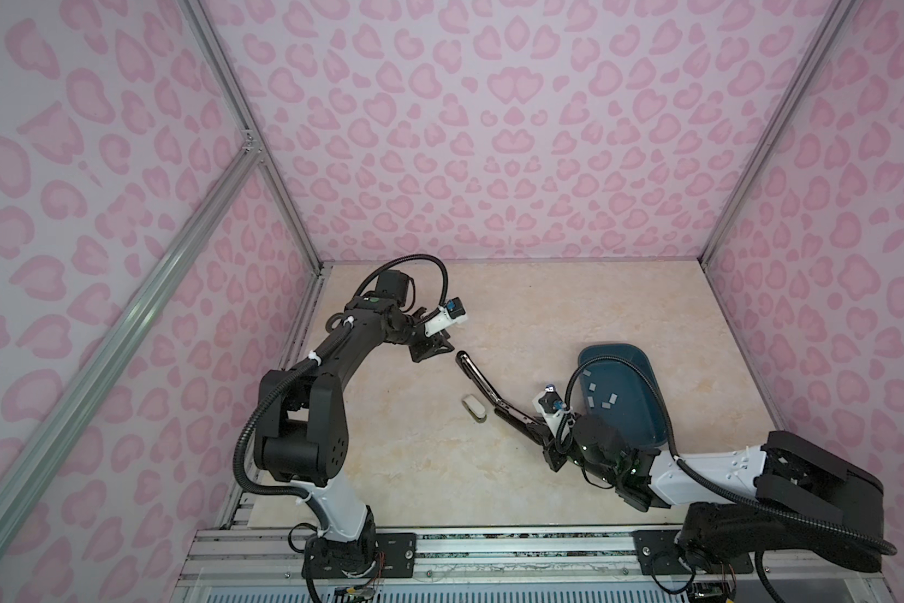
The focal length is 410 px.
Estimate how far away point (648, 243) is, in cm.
122.4
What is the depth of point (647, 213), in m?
1.147
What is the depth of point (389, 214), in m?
1.144
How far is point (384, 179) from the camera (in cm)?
105.6
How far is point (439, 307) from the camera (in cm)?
77.8
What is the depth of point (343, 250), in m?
1.242
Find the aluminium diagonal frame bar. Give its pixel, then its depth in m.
(221, 193), 0.815 m
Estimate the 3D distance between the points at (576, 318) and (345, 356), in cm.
69.6
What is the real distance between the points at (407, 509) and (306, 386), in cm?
43.3
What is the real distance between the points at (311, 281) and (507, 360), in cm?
67.4
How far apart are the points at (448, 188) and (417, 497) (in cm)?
73.9
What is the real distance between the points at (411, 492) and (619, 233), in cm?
87.8
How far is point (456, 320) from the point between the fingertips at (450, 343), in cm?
11.1
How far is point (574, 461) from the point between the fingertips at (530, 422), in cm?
13.7
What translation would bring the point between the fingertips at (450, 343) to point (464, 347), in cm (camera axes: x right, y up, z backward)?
2.3, -2.4, -14.1
